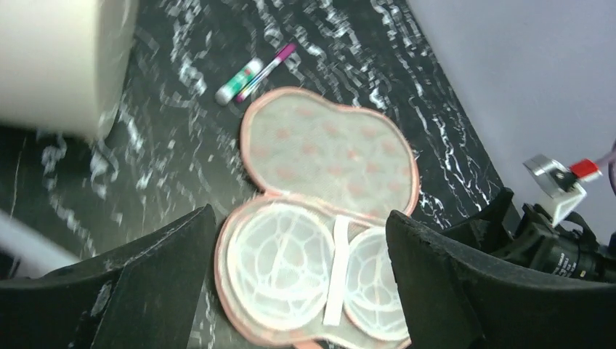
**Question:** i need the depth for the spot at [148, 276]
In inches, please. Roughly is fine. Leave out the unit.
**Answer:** 3

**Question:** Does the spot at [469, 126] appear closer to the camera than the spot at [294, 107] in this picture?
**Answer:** no

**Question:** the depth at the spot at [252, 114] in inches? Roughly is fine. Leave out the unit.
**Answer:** 17

